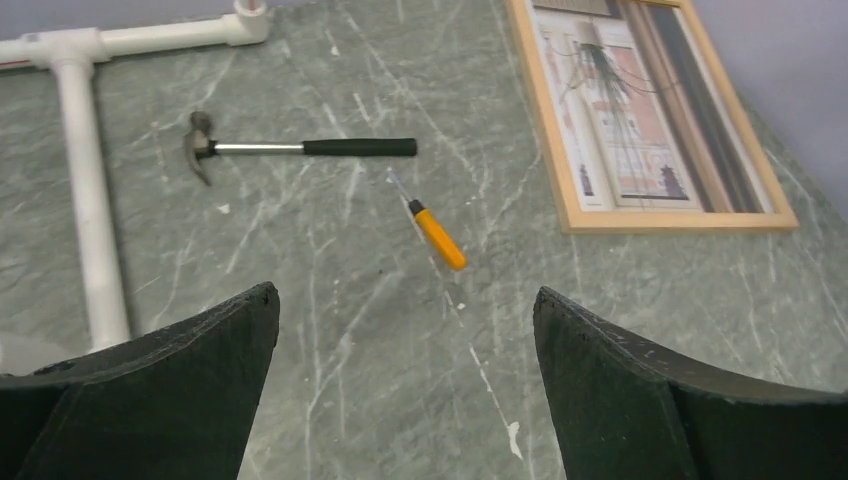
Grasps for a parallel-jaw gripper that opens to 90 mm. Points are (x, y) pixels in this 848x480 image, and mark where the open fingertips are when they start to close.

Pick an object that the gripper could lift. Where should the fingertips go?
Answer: [[421, 246], [448, 229]]

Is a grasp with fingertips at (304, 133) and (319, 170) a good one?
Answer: Yes

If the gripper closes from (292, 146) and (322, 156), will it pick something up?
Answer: No

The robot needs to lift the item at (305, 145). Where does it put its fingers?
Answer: [[304, 129], [306, 173]]

